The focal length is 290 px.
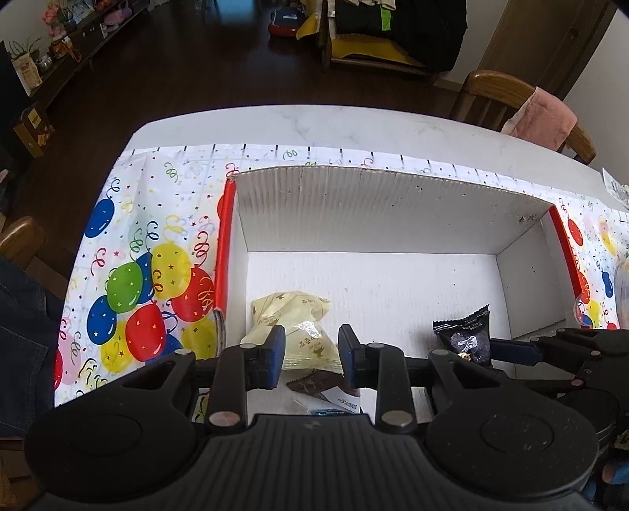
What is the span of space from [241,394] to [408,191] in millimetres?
179

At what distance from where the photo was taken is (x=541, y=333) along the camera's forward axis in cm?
20.7

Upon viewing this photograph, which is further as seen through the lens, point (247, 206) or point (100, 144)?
point (100, 144)

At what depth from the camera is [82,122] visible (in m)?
1.324

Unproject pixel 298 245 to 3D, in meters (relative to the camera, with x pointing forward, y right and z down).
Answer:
(0.261, -0.011, -0.015)

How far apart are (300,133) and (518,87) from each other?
59.4cm

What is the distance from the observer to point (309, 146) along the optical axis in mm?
332

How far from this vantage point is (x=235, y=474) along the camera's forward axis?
0.140 feet

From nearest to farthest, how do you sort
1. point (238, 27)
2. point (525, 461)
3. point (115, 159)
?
point (525, 461)
point (115, 159)
point (238, 27)

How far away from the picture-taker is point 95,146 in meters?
1.239

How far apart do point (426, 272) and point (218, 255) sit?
0.671 ft

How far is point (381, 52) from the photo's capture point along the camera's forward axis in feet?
4.647

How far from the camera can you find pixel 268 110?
35.6 centimetres

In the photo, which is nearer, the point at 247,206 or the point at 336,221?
the point at 247,206

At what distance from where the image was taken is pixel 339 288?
262 mm

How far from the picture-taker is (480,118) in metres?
0.594

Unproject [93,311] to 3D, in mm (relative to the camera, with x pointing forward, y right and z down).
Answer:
(230, -215, 49)

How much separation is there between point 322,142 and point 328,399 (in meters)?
0.281

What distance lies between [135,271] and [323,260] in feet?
0.603

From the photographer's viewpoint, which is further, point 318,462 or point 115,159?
point 115,159

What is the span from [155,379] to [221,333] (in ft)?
0.231

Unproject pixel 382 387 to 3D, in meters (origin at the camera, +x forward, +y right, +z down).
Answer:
(0.074, 0.019, 0.034)

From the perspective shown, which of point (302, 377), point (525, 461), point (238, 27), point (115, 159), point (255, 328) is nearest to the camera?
point (525, 461)
